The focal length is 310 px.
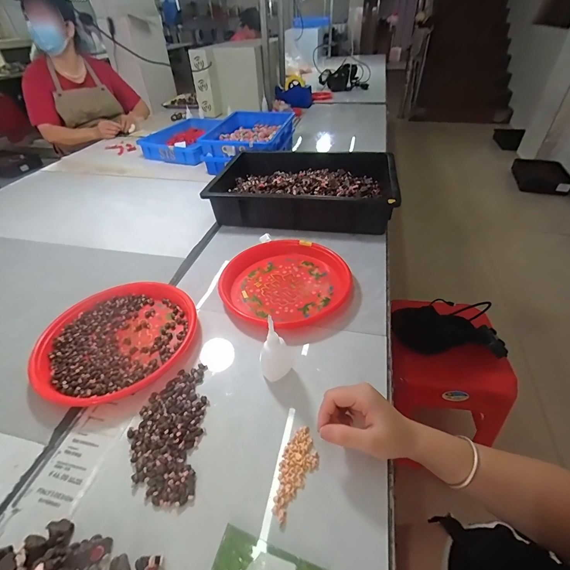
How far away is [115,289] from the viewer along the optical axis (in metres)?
0.570

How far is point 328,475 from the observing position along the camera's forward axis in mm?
345

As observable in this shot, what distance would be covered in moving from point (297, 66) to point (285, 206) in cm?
221.2

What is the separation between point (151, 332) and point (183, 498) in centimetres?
25.9

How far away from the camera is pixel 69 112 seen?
4.436 feet

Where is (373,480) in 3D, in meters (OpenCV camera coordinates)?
(0.097, 0.215, 0.341)

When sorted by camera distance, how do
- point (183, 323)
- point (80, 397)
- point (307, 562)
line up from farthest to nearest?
1. point (183, 323)
2. point (80, 397)
3. point (307, 562)

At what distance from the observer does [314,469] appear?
1.144ft

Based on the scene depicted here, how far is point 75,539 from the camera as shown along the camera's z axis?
0.311 meters

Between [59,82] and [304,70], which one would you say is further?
[304,70]

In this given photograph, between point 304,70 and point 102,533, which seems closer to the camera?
point 102,533

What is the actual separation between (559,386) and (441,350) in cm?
117.0

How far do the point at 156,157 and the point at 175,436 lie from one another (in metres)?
1.020

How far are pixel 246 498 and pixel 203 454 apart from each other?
7.3cm

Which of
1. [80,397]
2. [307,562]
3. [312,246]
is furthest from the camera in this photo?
[312,246]

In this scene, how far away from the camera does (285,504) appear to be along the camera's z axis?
1.061ft

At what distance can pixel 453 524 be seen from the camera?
439 mm

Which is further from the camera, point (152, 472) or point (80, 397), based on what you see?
point (80, 397)

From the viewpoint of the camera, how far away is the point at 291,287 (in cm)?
58.6

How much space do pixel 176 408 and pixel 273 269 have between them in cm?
32.0

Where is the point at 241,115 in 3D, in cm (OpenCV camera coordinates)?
(-16.4, -64.5, 117.9)

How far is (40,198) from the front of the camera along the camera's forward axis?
962mm

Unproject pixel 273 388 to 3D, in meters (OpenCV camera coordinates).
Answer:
(-0.016, 0.144, 0.431)
